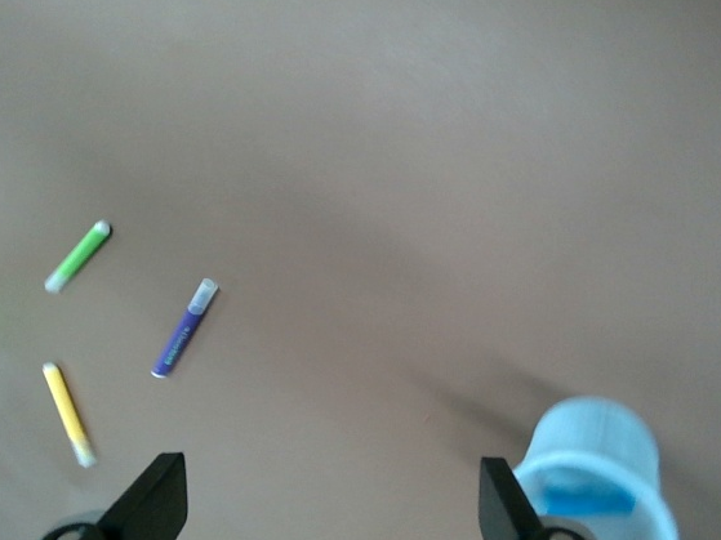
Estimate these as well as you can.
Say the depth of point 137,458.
~22.5 in.
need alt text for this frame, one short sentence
Three capped markers and a light blue cup lie on a plain brownish-grey surface, with two black gripper fingers at the bottom edge.
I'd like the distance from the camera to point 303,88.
~16.3 in.
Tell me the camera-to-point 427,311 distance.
~15.2 in.
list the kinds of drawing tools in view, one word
Markers
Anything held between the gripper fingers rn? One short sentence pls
No, there's nothing between the gripper fingers.
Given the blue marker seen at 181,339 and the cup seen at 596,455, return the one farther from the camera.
The blue marker.
